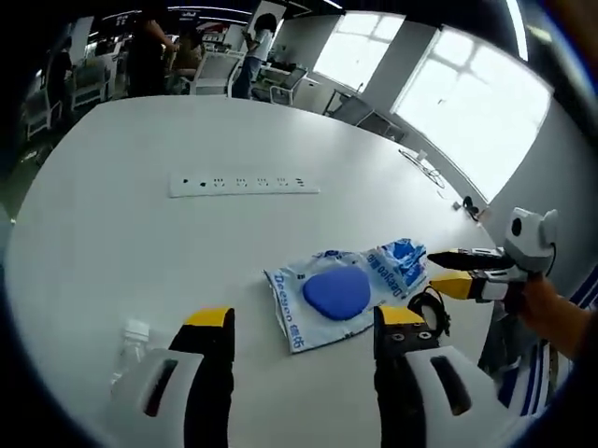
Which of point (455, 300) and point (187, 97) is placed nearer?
point (455, 300)

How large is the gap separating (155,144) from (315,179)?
386 millimetres

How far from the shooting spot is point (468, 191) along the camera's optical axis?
1.563 m

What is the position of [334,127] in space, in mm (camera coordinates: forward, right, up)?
(844, 139, 449)

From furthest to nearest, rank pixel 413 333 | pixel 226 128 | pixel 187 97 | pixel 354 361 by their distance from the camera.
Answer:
pixel 187 97 > pixel 226 128 > pixel 354 361 > pixel 413 333

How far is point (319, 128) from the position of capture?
29.29 inches

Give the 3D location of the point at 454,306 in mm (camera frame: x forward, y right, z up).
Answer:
(347, 369, -206)

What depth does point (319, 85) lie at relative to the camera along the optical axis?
2776 mm

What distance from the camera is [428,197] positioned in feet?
2.510

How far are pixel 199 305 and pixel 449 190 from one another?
1.630 m

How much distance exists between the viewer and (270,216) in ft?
1.045

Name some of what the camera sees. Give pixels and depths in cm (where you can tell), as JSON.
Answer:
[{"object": "clear bottle", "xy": [131, 341]}, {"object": "white power strip", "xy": [243, 184], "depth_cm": 34.3}, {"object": "blue tissue pack", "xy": [404, 261]}, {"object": "coiled black cable", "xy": [430, 308]}, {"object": "white round table", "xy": [140, 243], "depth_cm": 19.2}]

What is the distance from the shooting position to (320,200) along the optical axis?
1.315 ft

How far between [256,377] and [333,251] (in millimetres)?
217

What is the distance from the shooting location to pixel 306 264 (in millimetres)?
273

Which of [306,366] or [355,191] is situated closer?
[306,366]

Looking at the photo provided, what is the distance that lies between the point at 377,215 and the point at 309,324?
0.325m

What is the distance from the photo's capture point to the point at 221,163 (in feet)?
1.175
